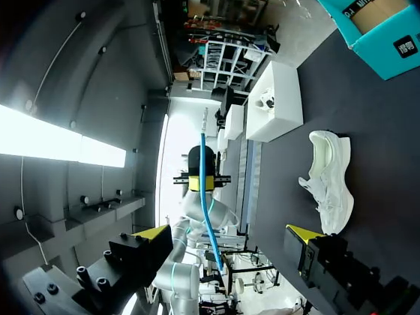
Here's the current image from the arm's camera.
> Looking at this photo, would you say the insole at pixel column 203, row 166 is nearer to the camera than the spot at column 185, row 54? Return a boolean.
true
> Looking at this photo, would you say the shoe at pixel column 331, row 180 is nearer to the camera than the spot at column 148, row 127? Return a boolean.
true
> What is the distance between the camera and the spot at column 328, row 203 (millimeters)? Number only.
283
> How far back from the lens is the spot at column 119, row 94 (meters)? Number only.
3.234
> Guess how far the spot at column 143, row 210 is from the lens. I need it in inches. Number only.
184.5
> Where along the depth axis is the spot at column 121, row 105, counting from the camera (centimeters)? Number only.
348.7
